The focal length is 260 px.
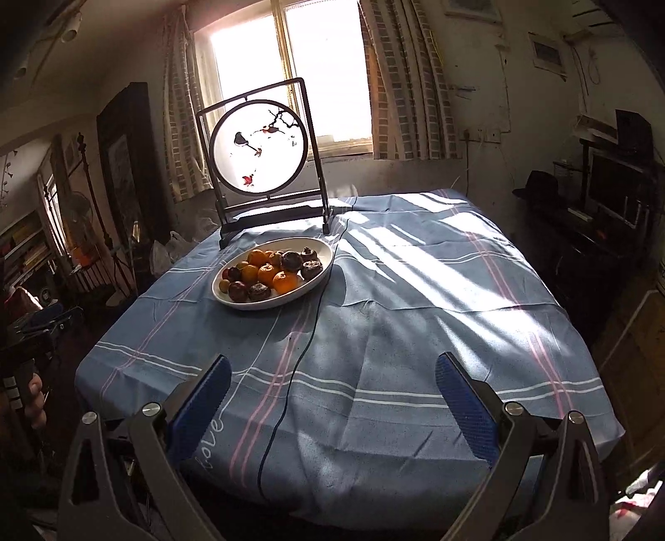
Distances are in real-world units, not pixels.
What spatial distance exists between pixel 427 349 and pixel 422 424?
4.25 inches

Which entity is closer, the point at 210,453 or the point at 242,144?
the point at 210,453

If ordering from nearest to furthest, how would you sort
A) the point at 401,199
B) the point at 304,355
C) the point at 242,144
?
the point at 304,355
the point at 242,144
the point at 401,199

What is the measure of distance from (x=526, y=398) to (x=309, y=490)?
24.1cm

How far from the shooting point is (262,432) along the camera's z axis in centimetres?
22.8

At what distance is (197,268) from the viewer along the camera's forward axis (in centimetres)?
65.1

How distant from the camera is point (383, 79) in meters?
0.882

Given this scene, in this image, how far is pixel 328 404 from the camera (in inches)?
9.95

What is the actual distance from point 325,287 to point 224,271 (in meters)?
0.230

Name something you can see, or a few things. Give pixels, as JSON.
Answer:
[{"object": "thin black cable", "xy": [290, 374]}]

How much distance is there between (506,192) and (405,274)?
1.200m

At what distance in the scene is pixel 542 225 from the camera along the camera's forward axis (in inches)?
35.62

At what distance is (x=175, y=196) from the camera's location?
48.61 inches

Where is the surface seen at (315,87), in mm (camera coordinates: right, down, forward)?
(-103, -1088, 1118)

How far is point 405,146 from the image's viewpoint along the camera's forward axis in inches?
40.80

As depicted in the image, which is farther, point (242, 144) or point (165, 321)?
point (242, 144)

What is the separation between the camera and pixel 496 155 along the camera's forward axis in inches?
42.32

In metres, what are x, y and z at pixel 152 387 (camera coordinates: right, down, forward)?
(-0.269, 0.154, 0.286)
